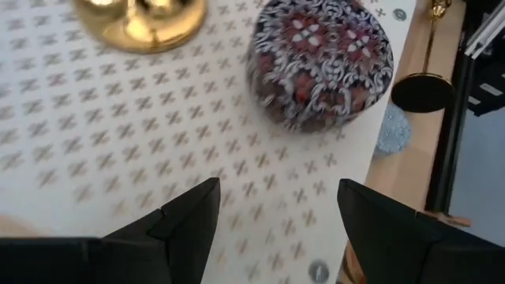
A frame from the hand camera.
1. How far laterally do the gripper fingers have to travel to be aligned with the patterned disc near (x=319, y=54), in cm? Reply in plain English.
The side-to-side move that centers the gripper on the patterned disc near (x=319, y=54) is 1.6 cm to the right.
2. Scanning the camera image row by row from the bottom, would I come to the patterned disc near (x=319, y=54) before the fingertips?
No.
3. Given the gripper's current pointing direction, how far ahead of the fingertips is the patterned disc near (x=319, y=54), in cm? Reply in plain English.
Projected onto the approach axis, the distance from the fingertips to the patterned disc near (x=319, y=54) comes to 1.0 cm.
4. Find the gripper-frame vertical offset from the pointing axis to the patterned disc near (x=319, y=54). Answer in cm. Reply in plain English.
The TCP, moving up or down in the end effector's frame to center on the patterned disc near (x=319, y=54), needs to go 5.4 cm up.
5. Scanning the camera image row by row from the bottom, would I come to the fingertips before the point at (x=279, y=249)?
No.
